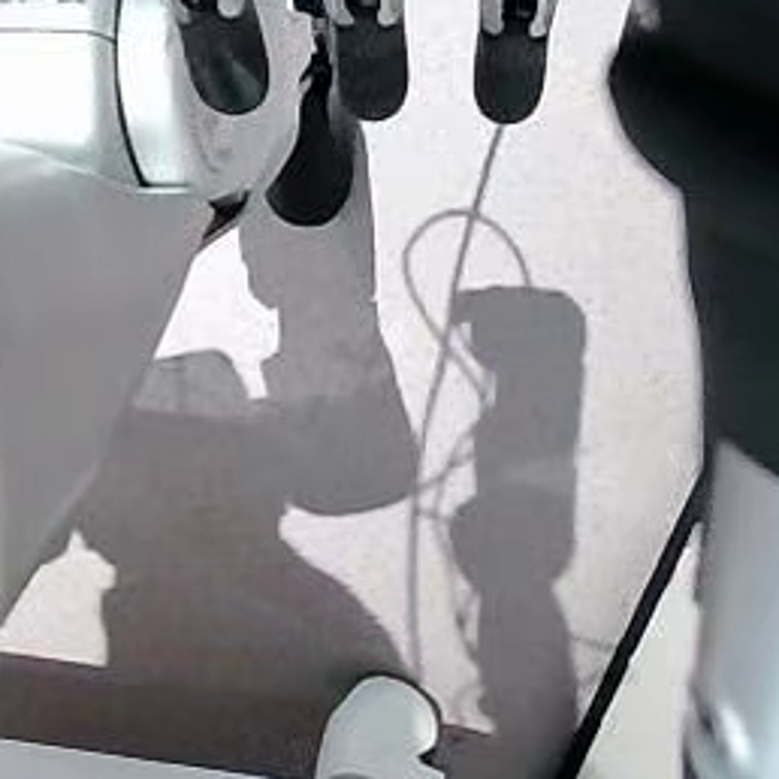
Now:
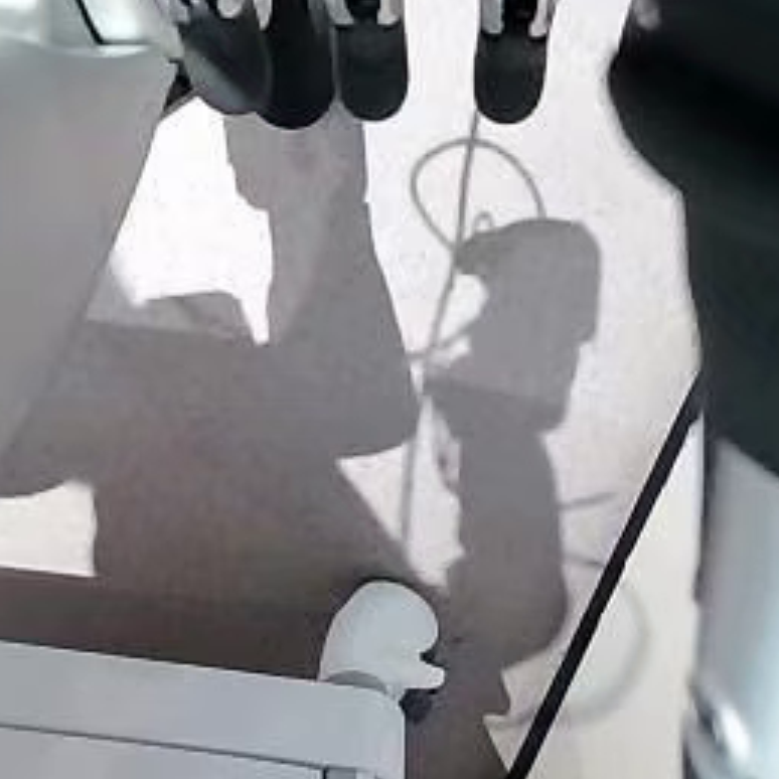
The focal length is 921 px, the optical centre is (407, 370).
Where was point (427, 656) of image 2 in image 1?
[425, 758]
